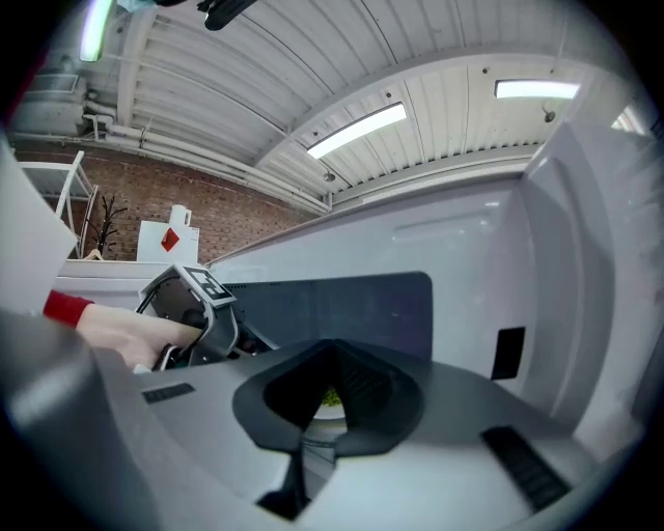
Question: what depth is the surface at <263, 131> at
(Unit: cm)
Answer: It's about 147.0 centimeters away.

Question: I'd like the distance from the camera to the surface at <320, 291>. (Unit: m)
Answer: I'd estimate 0.404 meters.

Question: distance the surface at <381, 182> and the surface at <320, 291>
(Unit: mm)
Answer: Looks like 2884 millimeters.

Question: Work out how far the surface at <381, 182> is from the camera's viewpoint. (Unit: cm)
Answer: Looks like 263.8 centimeters.

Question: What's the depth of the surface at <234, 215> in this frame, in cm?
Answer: It's about 193.4 centimeters away.

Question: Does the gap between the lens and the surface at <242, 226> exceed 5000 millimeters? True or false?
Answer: False

